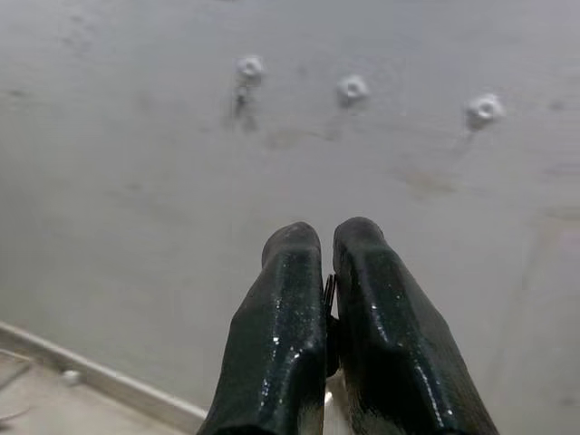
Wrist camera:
<question>Can you tell how far pixel (159, 378) is from the camera? (Unit: centimeters)</question>
<answer>95.5</answer>
<question>From where this photo was taken, how far away is pixel (156, 256)? (Unit: centimeters)</question>
<answer>89.7</answer>
<question>Let me know the depth of pixel (87, 156). (Unit: centimeters)</question>
<answer>90.7</answer>
<question>Find the real distance, not the image one, between pixel (274, 133) and pixel (156, 256). (Unit: centimeters)</question>
<answer>42.0</answer>
